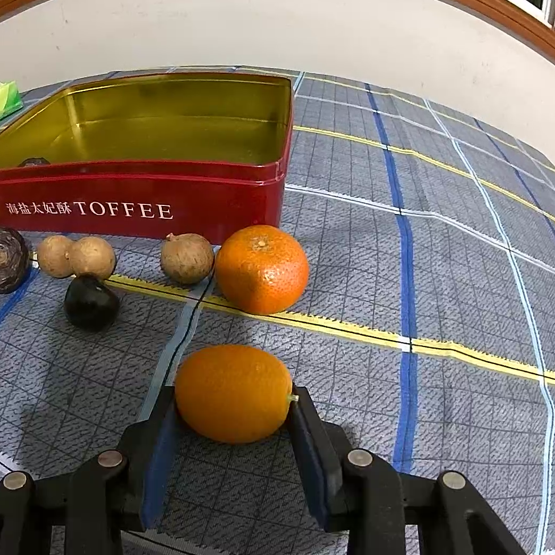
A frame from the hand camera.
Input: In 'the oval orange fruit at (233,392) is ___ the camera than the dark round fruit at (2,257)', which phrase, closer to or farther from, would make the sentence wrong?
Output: farther from
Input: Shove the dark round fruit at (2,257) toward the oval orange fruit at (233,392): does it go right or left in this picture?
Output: right
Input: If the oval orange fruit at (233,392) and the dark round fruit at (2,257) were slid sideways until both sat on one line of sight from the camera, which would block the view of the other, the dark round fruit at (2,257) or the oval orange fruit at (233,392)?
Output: the oval orange fruit
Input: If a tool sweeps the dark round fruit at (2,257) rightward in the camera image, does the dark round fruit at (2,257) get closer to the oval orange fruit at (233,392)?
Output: yes
